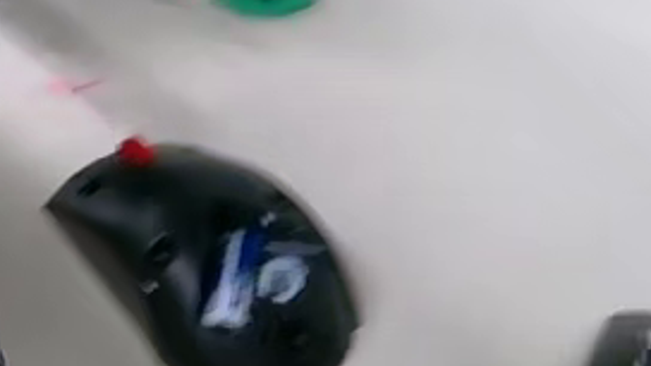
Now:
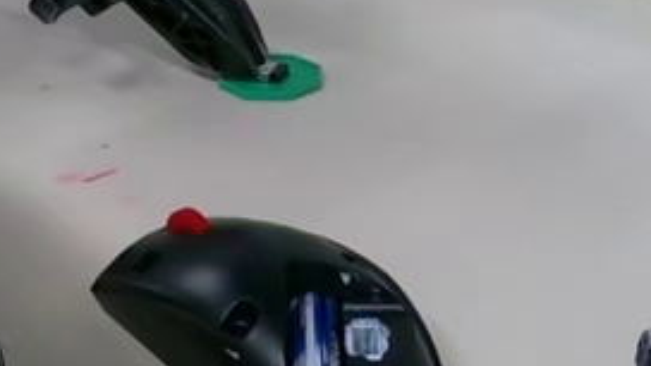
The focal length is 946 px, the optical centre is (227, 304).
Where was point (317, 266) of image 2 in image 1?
[241, 207]
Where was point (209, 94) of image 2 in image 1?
[201, 7]
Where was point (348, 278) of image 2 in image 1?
[268, 221]
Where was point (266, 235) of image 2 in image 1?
[206, 170]
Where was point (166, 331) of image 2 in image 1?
[104, 256]
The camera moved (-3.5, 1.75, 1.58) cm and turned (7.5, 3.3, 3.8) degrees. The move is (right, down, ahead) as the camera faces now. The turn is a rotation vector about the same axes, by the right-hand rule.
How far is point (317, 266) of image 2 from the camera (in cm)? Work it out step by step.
Same point in image 1: (241, 207)
Lens distortion: small
Without the rotation = (241, 207) rotated by (-7.5, -3.3, -3.8) degrees = (184, 332)
Shift in x = 184 - 317 = -133 px
Pixels from centre = 184 - 227 = -43 px
Depth = (focal length × move right - pixels from centre × move ahead) / shift = (946 × (-3.5) - (-43) × 1.58) / (-133) = (-3311 - (-67.94)) / (-133) = -3243.06 / (-133) = 24.4 cm
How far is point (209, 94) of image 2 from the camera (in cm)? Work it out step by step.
Same point in image 1: (201, 7)
Lens distortion: small
Without the rotation = (201, 7) rotated by (-7.5, -3.3, -3.8) degrees = (133, 142)
Shift in x = 133 - 209 = -76 px
Pixels from centre = 133 - 227 = -94 px
Depth = (focal length × move right - pixels from centre × move ahead) / shift = (946 × (-3.5) - (-94) × 1.58) / (-76) = (-3311 - (-148.52)) / (-76) = -3162.48 / (-76) = 41.6 cm
